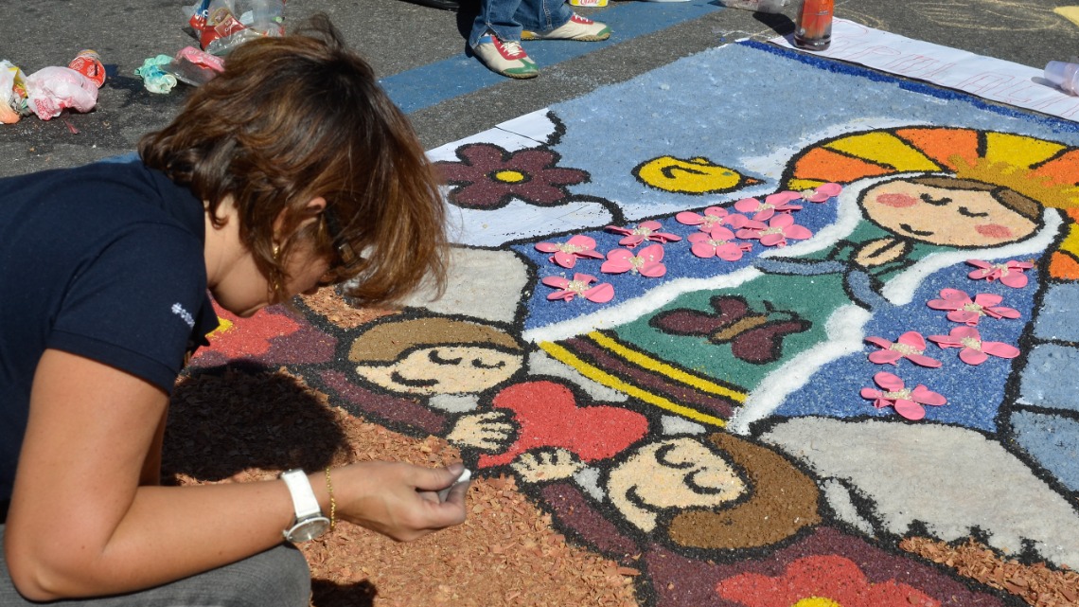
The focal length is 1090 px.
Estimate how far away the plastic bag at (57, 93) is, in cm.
450.4
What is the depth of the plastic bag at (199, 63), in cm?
487.1
